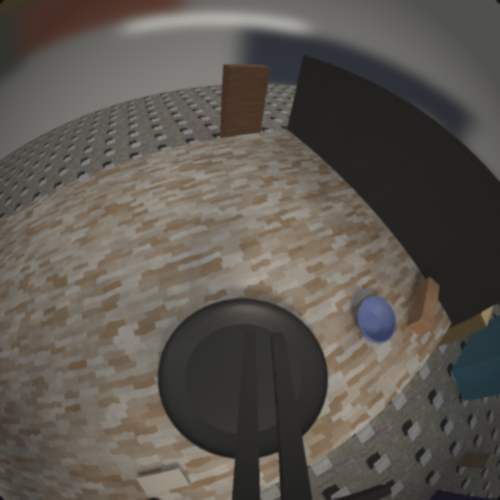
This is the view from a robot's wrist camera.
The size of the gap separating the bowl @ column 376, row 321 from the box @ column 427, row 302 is 6.0 cm.
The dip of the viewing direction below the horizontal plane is 56 degrees.
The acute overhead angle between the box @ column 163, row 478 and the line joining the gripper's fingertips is 28 degrees.
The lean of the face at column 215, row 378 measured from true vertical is 90 degrees.
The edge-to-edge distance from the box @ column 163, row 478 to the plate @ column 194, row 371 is 6.1 cm.
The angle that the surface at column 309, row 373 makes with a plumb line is 65 degrees.
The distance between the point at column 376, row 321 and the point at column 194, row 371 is 35.0 cm.
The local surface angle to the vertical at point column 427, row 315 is 89 degrees.
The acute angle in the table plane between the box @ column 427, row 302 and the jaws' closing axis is 50 degrees.
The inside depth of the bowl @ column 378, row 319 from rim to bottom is 2.6 cm.
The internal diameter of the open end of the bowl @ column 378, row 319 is 8.8 cm.
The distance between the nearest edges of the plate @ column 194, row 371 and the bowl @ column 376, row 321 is 8.4 cm.
